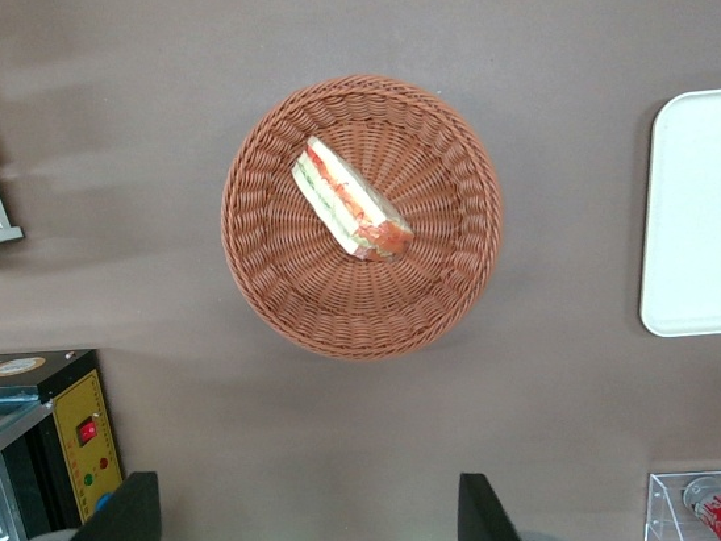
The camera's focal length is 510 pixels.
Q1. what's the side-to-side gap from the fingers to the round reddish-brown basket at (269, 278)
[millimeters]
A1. left by 79mm

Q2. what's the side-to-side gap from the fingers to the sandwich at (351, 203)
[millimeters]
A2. right by 15mm

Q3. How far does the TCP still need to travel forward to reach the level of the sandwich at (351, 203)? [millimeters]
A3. about 332mm

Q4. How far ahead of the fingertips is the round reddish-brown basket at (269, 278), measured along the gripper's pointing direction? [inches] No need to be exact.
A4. about 17in

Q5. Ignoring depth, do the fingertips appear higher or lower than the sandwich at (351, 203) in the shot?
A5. lower

